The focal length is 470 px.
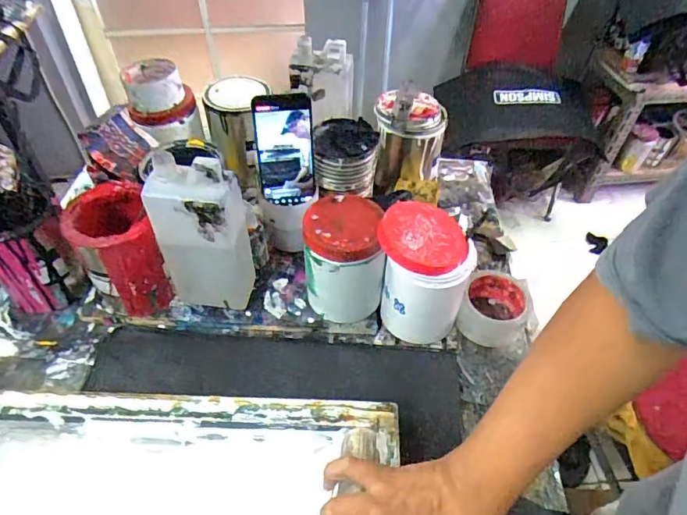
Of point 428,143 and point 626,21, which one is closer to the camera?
point 428,143

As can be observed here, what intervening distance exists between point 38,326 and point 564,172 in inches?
76.57

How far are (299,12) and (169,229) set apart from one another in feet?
6.080

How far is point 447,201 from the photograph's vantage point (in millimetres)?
841

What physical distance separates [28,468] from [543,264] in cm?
203.5

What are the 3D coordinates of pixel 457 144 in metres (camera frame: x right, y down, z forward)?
(0.478, -0.472, 1.981)

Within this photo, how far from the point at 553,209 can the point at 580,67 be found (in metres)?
0.585

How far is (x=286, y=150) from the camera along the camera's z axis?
65.0 centimetres

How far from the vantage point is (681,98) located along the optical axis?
1.882 meters

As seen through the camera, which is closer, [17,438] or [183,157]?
[17,438]

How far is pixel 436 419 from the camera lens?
1.935 feet

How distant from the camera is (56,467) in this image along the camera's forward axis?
20.91 inches

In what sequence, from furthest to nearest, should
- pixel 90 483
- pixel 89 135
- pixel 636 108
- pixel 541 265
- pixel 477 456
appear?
pixel 541 265, pixel 636 108, pixel 89 135, pixel 90 483, pixel 477 456

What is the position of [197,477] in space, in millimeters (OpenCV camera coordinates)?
(-162, 245, 526)

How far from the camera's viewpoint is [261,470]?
528 mm

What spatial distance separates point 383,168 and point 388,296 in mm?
277

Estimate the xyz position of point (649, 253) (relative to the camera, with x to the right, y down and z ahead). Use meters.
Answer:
(0.207, -0.002, 0.320)

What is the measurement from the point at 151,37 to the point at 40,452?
193.8cm

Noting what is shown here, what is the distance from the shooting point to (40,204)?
61.3cm

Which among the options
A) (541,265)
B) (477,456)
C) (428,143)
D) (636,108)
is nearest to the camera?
(477,456)

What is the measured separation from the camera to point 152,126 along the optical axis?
72.3 cm

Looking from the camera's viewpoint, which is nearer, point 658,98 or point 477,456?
point 477,456

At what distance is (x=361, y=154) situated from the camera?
2.229 ft
